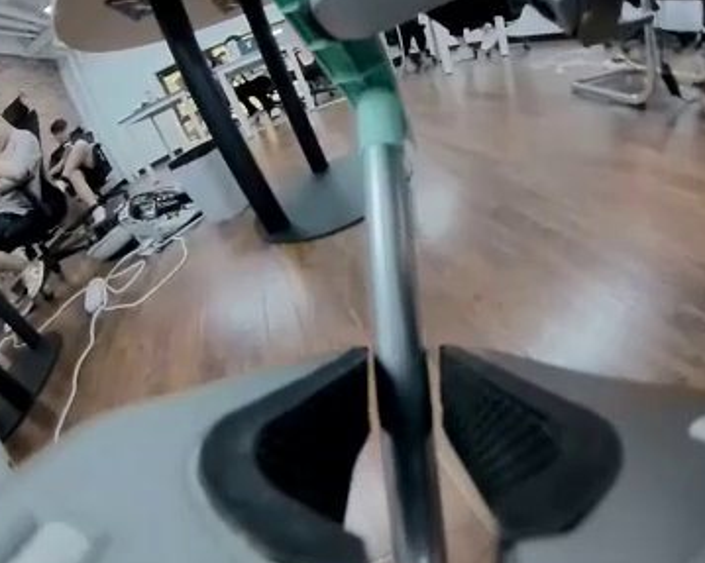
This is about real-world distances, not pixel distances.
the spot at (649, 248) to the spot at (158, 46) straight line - 5.62 m
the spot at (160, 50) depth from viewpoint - 3.21 m
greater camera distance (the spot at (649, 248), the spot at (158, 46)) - The spot at (158, 46)
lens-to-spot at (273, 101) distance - 3.59 m
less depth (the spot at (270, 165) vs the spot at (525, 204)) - The spot at (525, 204)
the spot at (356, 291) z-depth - 0.57 m
